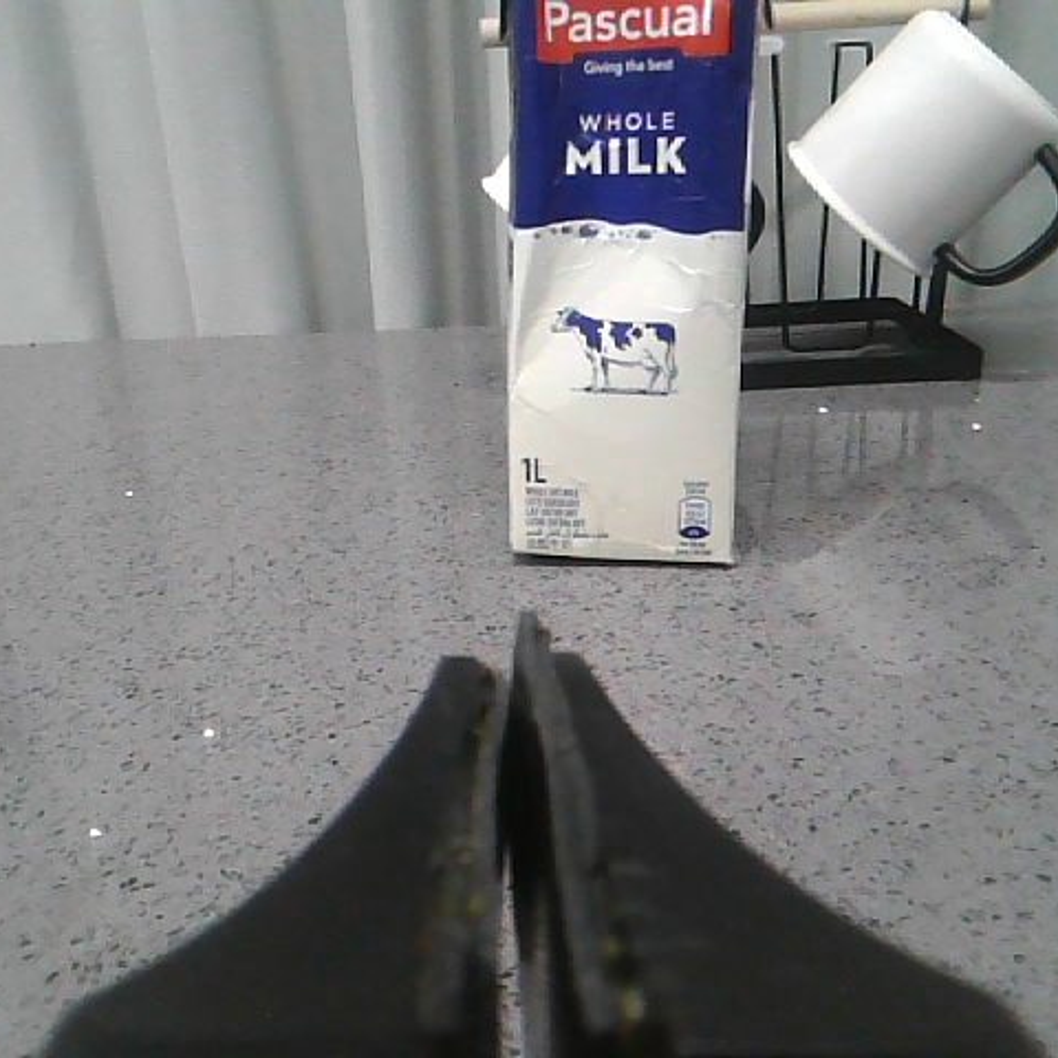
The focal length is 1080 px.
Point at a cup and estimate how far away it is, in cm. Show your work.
Pixel: (935, 131)
Edges: (859, 76), (1043, 257)
Apparent span = √((1043 - 859)² + (257 - 76)²) = 258 px
Real span ≈ 11.6 cm
Depth = focal length · real span / apparent span = 1080 · 11.6 / 258 = 48.6 cm
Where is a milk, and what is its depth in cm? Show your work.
Pixel: (631, 93)
Edges: (514, 281), (743, 281)
Apparent span = 743 - 514 = 229 px
Real span ≈ 6.9 cm
Depth = focal length · real span / apparent span = 1080 · 6.9 / 229 = 32.5 cm
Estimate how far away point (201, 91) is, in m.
0.654
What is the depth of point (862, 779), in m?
0.259
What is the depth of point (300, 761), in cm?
27.6
